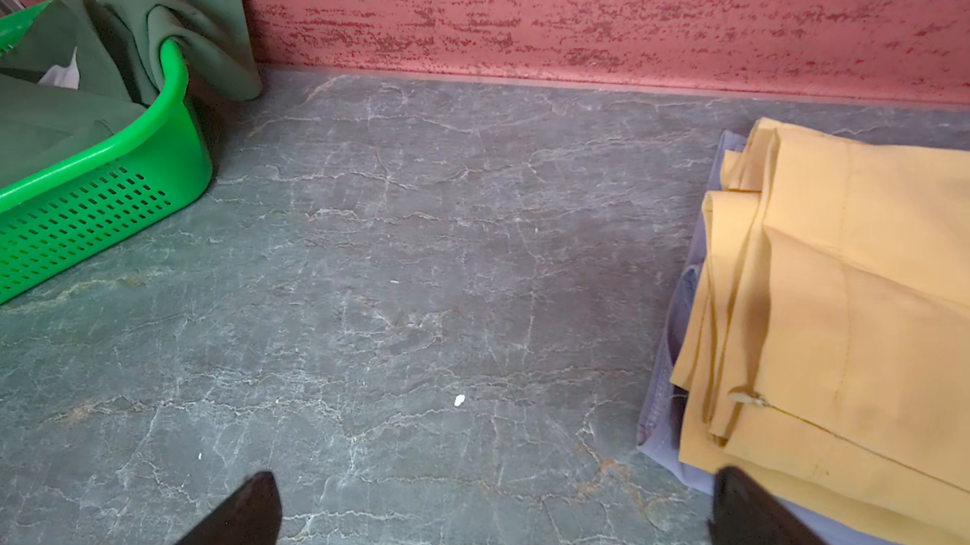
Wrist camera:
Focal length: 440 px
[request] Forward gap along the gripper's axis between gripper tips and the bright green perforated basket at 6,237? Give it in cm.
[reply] Approximately 22.6cm.
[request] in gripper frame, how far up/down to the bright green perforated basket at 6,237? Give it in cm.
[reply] Go 4.8cm down.
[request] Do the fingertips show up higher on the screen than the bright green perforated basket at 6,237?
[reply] No.
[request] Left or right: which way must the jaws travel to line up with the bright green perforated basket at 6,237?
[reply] Left for the bright green perforated basket at 6,237.
